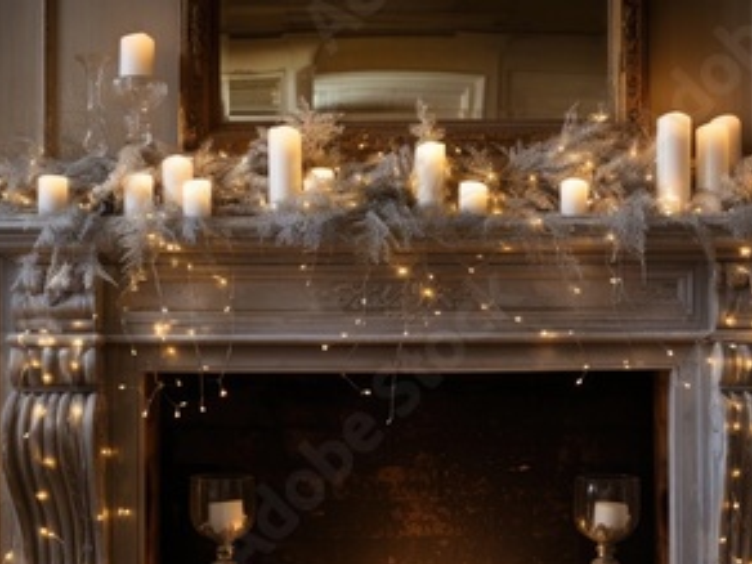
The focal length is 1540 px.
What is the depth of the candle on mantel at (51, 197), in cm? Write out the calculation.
Edge pixels: (52, 174), (52, 214)
Physical span ≈ 8.8 cm
Span in the image = 214 - 174 = 40 px
Depth = focal length · physical span / span in the image = 1540 · 8.8 / 40 = 338.8 cm
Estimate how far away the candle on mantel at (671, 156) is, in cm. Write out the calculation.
Edge pixels: (674, 111), (672, 212)
Physical span ≈ 22.5 cm
Span in the image = √((674 - 672)² + (212 - 111)²) = 101 px
Depth = focal length · physical span / span in the image = 1540 · 22.5 / 101 = 343.1 cm
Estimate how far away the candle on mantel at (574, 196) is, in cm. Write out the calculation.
Edge pixels: (573, 176), (573, 216)
Physical span ≈ 8.8 cm
Span in the image = 216 - 176 = 40 px
Depth = focal length · physical span / span in the image = 1540 · 8.8 / 40 = 338.8 cm
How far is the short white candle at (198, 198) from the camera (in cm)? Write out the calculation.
Edge pixels: (196, 178), (196, 218)
Physical span ≈ 8.9 cm
Span in the image = 218 - 178 = 40 px
Depth = focal length · physical span / span in the image = 1540 · 8.9 / 40 = 342.6 cm
